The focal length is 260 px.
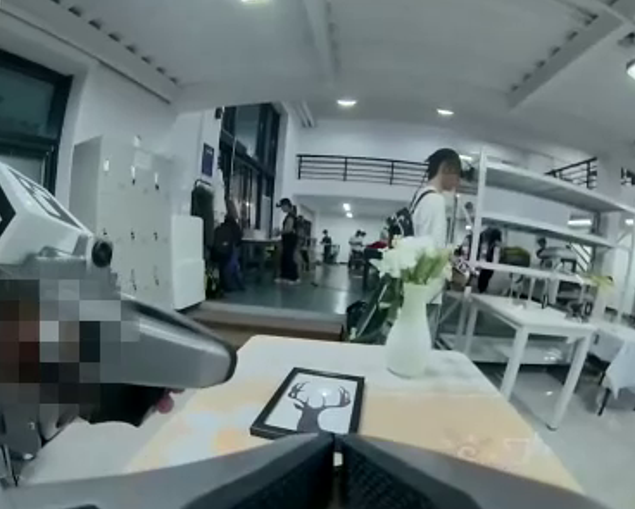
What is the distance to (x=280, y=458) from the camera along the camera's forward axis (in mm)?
71

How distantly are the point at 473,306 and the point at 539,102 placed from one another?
2.535 metres

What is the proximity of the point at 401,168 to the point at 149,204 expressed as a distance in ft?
13.030

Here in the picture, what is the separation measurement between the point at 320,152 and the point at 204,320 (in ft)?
11.527

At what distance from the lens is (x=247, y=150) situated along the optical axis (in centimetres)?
502.8

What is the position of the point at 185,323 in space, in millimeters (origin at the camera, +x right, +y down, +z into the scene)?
(-80, 39, 144)

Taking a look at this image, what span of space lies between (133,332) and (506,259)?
112.99 inches

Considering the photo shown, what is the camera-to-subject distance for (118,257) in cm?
191.2

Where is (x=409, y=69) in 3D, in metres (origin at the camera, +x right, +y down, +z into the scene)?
(0.889, -1.942, 2.390)

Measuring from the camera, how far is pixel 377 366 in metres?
0.559

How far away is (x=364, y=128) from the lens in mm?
4562

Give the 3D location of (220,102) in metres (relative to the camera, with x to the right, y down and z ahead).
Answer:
(-1.142, -1.798, 2.877)

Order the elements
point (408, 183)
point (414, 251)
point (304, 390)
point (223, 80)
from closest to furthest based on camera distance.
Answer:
point (304, 390)
point (414, 251)
point (223, 80)
point (408, 183)

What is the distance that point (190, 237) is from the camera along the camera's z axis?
2.877 meters

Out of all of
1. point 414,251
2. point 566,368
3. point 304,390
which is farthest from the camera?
point 566,368

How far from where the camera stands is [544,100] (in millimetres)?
2152

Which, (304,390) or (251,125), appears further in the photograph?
(251,125)

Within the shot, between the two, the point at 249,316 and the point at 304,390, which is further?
the point at 249,316

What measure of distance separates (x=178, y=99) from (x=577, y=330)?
14.542 ft

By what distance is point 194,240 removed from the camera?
293.0cm

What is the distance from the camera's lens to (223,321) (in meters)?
2.755

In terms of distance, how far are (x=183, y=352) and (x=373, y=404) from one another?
398mm

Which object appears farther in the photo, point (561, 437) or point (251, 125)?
point (251, 125)
